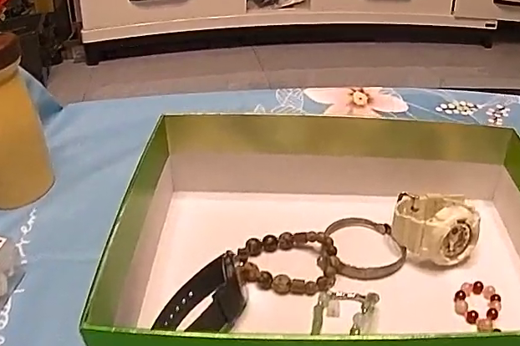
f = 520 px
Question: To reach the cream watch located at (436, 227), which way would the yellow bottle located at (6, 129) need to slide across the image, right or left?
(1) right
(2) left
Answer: (1) right

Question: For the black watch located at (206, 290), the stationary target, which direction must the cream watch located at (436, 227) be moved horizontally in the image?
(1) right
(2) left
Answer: (2) left

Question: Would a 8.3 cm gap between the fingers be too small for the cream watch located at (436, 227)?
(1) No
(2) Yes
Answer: (1) No

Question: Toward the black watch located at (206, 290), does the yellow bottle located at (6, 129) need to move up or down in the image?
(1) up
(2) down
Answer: (2) down

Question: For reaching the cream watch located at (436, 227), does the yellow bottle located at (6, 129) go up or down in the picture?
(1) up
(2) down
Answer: (2) down

